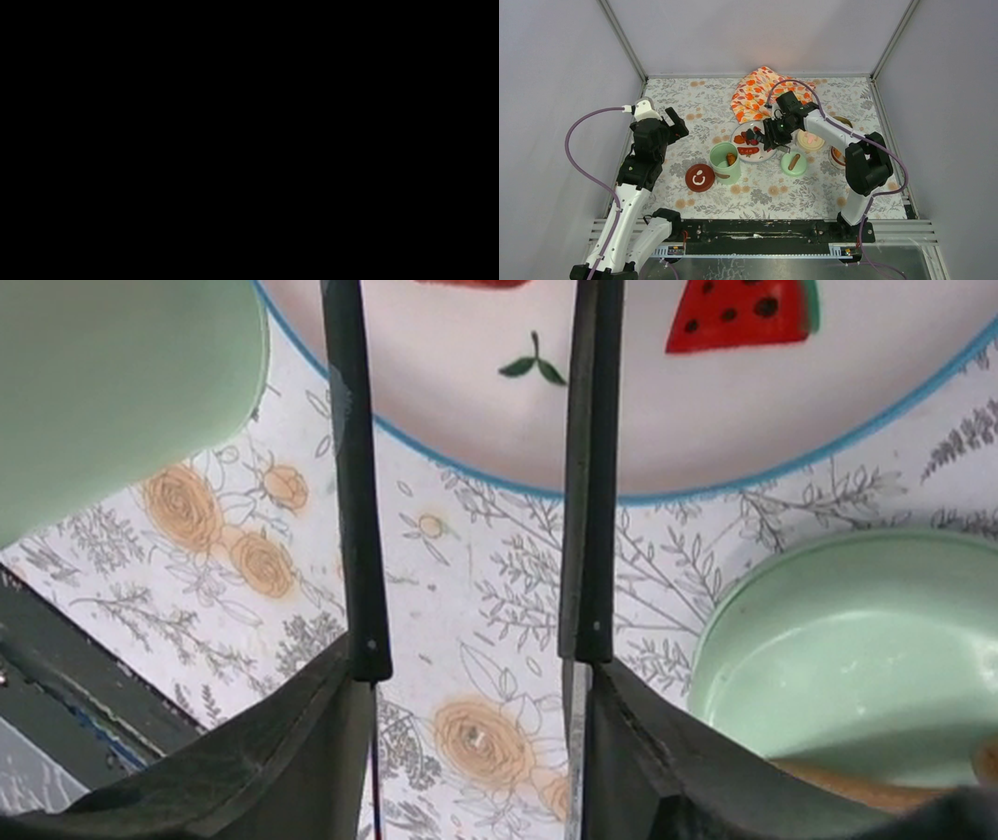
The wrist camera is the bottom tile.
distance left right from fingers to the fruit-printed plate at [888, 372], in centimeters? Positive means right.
8.6
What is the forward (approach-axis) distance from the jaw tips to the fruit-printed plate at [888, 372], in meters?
0.052
